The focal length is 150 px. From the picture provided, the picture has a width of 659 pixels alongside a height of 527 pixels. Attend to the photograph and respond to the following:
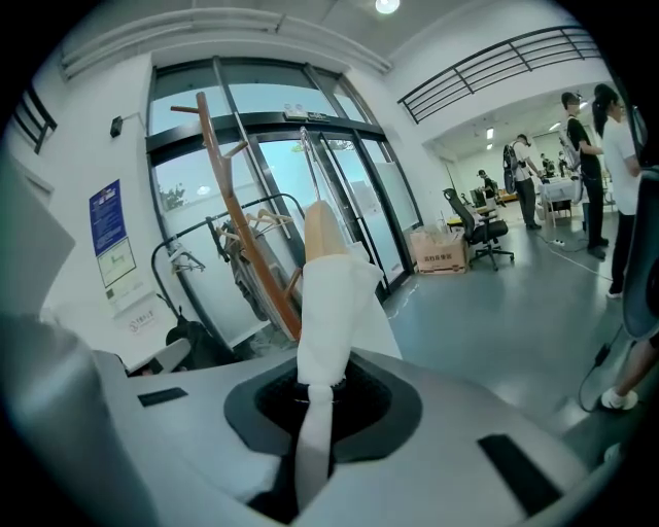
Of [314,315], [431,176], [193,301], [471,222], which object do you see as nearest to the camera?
[314,315]

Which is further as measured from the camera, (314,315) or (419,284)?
(419,284)

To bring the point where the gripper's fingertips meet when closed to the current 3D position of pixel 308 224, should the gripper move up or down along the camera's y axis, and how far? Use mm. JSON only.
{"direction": "up", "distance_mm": 82}

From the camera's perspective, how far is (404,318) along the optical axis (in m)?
1.584

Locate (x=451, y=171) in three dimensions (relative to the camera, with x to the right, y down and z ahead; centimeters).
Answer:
(338.7, -265.4, 322.3)

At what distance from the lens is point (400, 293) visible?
2033mm

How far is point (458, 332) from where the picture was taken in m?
1.079

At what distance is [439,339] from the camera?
3.737ft

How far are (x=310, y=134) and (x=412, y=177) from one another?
2.022m

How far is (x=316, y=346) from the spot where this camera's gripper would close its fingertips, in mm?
31

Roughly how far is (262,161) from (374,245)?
5.135 feet

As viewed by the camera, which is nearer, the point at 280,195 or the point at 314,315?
the point at 314,315

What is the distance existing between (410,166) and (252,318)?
134.47 inches

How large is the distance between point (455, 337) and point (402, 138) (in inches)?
126.93

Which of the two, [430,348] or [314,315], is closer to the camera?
[314,315]

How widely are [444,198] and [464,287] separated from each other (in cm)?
226.5

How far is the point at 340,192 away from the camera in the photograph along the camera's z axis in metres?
1.742

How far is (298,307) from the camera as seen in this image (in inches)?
32.17

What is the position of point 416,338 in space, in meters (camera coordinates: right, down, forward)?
(0.825, 0.661, 1.277)

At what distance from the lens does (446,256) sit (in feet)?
6.018

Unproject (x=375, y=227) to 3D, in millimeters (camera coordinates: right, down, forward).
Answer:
(640, -541, 2042)

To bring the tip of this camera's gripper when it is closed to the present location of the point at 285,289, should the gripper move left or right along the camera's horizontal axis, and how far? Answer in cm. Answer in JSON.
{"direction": "left", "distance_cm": 10.1}

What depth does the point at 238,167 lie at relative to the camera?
123.4 cm

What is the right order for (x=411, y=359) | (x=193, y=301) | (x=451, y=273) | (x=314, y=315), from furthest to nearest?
(x=451, y=273)
(x=411, y=359)
(x=193, y=301)
(x=314, y=315)

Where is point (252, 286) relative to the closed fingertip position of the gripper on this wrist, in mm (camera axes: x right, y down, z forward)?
(-492, 73, 861)

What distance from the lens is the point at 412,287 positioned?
204.4 centimetres

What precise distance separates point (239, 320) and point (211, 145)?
1.285 m
